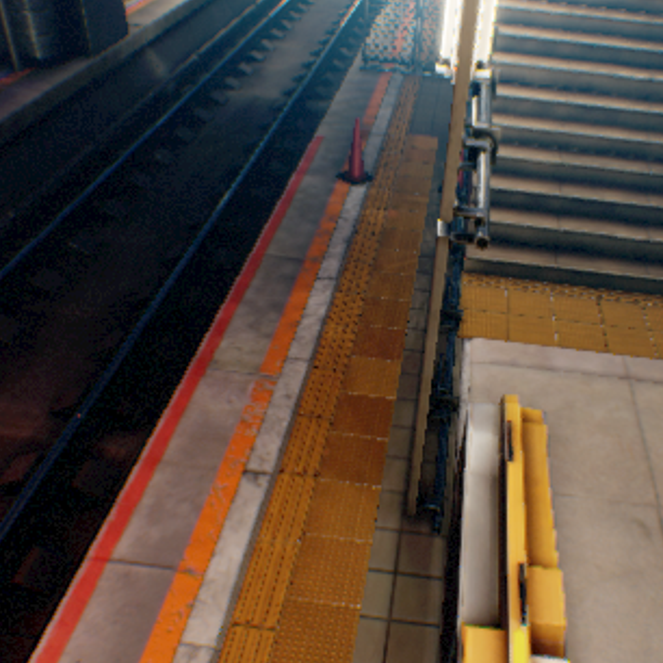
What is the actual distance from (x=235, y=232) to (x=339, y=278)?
3600 millimetres

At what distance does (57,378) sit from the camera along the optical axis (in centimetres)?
827

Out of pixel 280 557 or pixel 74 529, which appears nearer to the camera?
pixel 280 557

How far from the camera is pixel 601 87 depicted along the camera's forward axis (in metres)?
8.17

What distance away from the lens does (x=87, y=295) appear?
951 cm

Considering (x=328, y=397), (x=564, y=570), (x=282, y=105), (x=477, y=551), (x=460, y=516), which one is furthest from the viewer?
(x=282, y=105)

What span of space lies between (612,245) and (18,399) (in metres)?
6.76

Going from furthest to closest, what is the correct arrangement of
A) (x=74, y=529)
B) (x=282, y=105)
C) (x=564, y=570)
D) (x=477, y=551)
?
1. (x=282, y=105)
2. (x=74, y=529)
3. (x=564, y=570)
4. (x=477, y=551)

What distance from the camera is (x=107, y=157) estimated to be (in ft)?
43.4

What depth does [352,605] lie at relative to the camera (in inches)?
183

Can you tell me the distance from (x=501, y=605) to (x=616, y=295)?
16.5ft

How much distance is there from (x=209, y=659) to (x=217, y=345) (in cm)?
304

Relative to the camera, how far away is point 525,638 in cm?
297

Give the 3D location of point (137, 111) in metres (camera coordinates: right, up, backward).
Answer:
(-3.67, 4.30, -13.97)

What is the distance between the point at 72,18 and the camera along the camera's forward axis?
12877 mm

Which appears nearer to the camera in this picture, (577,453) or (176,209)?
(577,453)

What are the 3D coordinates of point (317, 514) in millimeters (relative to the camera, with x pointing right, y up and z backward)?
(-75, -1346, -5226)

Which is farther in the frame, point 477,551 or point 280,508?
point 280,508

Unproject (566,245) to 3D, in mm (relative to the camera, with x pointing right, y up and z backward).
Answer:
(2722, 994, -7669)

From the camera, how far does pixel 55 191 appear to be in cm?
1177

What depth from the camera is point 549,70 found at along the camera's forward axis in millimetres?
8180

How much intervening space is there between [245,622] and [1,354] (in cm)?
539

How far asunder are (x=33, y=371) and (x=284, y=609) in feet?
16.3
